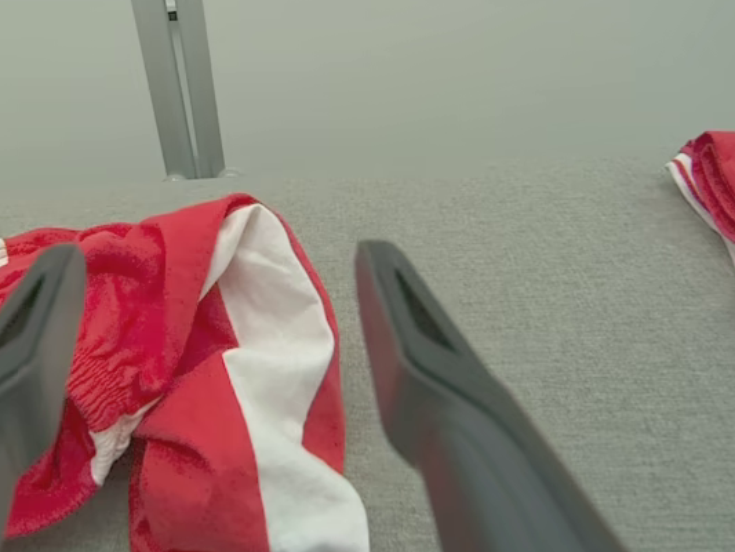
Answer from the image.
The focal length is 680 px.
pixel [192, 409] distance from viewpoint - 0.227 metres
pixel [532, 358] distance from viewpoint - 0.321 metres
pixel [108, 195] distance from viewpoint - 0.479 metres
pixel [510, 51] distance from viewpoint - 0.773 metres
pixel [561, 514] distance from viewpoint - 0.073 metres
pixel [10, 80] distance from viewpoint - 0.751 metres
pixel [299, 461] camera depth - 0.224 metres
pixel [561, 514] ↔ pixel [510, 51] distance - 0.760 metres
